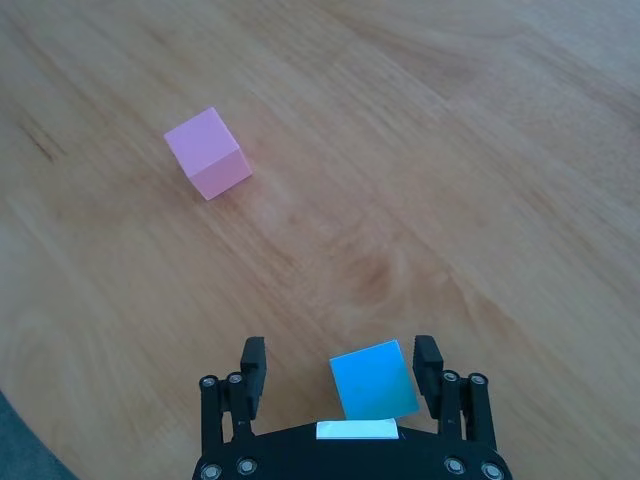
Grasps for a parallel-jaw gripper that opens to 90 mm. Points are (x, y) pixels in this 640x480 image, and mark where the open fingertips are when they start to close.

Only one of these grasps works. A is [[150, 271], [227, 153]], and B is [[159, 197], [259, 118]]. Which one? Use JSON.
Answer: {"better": "B", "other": "finger_hits_object"}

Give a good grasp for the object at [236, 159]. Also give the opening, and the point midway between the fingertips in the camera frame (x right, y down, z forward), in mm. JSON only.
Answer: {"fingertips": [[174, 187], [254, 139]], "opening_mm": 53, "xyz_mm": [-57, -46, 222]}

